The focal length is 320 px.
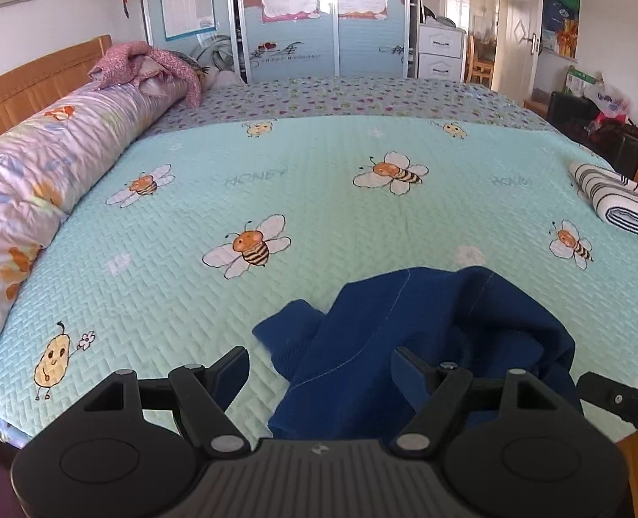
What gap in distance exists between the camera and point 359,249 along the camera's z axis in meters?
0.45

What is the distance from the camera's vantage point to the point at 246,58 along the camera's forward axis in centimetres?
198.5

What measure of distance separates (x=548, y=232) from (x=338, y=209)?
39.2 centimetres

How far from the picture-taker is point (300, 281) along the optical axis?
0.41 m

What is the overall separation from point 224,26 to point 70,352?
2.38 m

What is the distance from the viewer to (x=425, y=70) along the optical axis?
80.13 inches

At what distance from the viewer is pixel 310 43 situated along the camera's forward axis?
76.07 inches

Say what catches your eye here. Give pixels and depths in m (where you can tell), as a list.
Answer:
- folded black-and-white striped garment (612, 198)
- pink cloth (151, 65): 0.914 m
- crumpled dark blue garment (413, 340)
- rolled floral quilt (58, 166): 0.536 m
- light green bee-print cover (325, 200): 0.551 m

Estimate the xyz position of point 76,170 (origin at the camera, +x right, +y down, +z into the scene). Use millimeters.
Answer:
(-601, -231, 589)

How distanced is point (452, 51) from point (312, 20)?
1.08m

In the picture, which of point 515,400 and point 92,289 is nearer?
point 515,400

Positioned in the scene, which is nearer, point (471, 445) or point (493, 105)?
point (471, 445)

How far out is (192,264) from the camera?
1.471ft

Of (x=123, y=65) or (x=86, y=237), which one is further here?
(x=123, y=65)

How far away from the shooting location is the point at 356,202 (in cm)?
54.0

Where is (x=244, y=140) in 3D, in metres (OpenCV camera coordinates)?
(-0.199, -0.321, 0.791)

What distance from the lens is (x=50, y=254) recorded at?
489 mm

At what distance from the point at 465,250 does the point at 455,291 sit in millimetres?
273
